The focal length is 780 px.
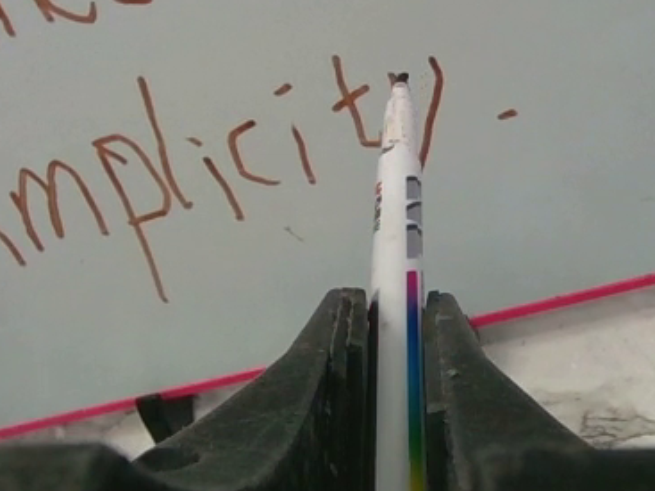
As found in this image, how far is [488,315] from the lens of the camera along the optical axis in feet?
1.205

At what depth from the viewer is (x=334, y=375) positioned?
10.4cm

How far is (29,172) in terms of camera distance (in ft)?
1.182

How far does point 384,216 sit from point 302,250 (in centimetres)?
21.1

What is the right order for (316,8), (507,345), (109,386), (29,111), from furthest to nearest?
(109,386) → (507,345) → (29,111) → (316,8)

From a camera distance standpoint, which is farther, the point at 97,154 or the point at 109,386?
the point at 109,386

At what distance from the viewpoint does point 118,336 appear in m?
0.395

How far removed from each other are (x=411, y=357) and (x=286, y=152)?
0.231 metres

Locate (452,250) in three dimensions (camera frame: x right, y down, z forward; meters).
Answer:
(0.060, 0.002, 0.362)

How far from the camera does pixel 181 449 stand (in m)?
0.081

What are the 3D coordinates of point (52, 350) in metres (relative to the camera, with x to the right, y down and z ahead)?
(-0.133, 0.051, 0.402)

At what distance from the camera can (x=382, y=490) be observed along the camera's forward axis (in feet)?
0.365

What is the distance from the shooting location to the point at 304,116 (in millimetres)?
341

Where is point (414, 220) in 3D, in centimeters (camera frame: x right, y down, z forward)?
(1.8, -0.5, 15.5)

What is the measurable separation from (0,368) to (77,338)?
0.047m

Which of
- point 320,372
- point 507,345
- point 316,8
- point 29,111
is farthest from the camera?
point 507,345

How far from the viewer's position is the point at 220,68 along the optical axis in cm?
33.4

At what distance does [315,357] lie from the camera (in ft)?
0.356

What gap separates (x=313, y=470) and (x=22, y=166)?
0.316 meters

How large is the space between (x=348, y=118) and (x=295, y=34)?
1.67 inches

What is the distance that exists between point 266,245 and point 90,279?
86mm

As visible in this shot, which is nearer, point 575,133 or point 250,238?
point 575,133

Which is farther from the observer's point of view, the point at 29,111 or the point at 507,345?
the point at 507,345
